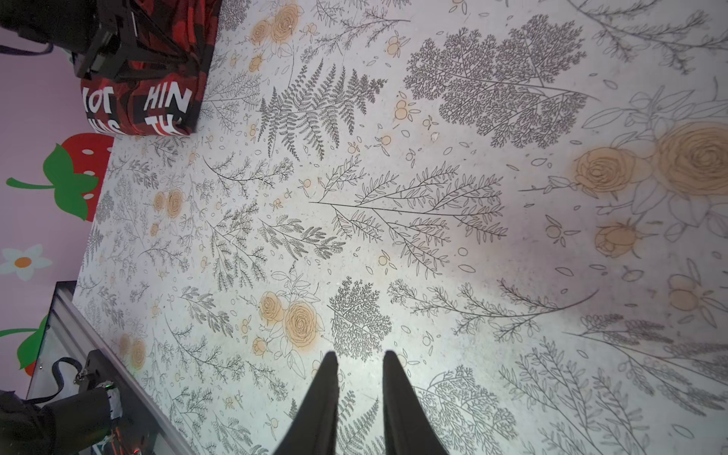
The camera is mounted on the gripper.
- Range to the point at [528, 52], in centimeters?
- Around 18.1cm
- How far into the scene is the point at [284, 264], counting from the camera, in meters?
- Around 0.257m
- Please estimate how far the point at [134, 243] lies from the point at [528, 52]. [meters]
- Around 0.537m
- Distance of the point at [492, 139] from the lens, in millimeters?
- Around 185mm
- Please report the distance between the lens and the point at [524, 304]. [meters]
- Around 0.165m
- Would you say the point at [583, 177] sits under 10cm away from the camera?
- No
